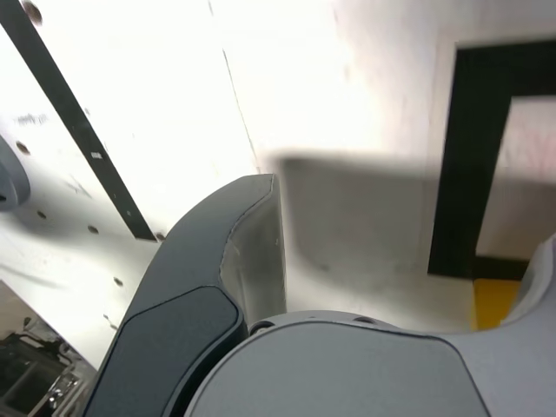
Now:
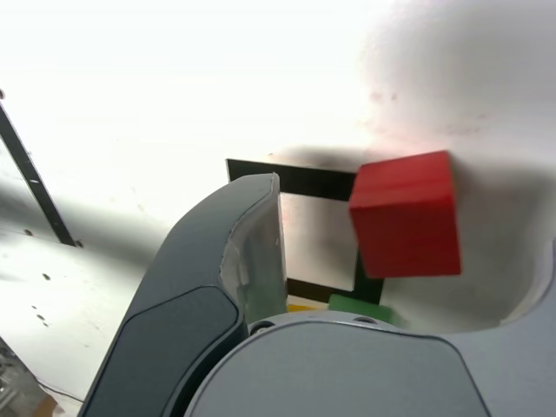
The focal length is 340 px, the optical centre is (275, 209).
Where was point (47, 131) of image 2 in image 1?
[112, 68]
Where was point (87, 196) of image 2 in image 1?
[173, 167]
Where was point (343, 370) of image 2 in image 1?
on the gripper
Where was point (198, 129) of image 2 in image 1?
out of view
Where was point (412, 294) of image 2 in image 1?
out of view
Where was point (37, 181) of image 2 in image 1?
[100, 155]
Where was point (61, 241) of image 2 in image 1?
[135, 236]
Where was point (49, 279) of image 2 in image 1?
[121, 284]
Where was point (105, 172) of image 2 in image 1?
[204, 122]
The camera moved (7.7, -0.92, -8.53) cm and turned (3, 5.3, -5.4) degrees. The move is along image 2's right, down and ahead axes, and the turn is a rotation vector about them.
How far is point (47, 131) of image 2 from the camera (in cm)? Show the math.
In image 1: (112, 68)
Lens distortion: small
Corrected for the turn = (112, 68) rotated by (-3, -5.3, 5.4) degrees = (89, 66)
Disparity in y = 66 - 131 = -65 px
Pixels from centre = 66 - 209 = -143 px
Depth = (focal length · move down - pixels from centre · move ahead) / disparity = (340 · (-0.92) - (-143) · (-8.53)) / (-65) = (-312.8 - 1219.79) / (-65) = -1532.59 / (-65) = 23.6 cm
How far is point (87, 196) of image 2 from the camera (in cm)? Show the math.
In image 1: (173, 167)
Lens distortion: small
Corrected for the turn = (173, 167) rotated by (-3, -5.3, 5.4) degrees = (142, 173)
Disparity in x = 142 - 87 = 55 px
Pixels from centre = 142 - 275 = -133 px
Depth = (focal length · move right - pixels from centre · move ahead) / disparity = (340 · 7.7 - (-133) · (-8.53)) / 55 = (2618 - 1134.49) / 55 = 1483.51 / 55 = 27.0 cm
